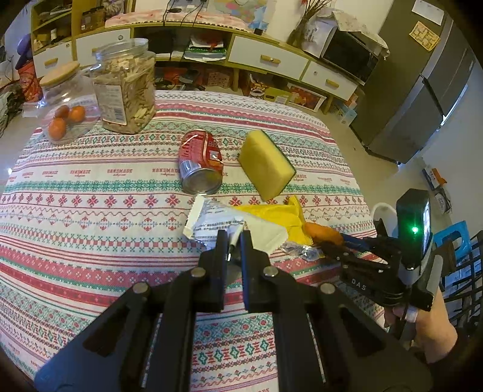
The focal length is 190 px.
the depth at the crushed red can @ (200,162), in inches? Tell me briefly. Around 8.7in.
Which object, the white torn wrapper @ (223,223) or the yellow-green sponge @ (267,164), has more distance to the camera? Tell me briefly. Probably the yellow-green sponge.
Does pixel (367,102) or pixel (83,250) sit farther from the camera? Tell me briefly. Pixel (367,102), I'd say.
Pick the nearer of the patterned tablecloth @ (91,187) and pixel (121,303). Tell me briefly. It looks like pixel (121,303) is nearer.
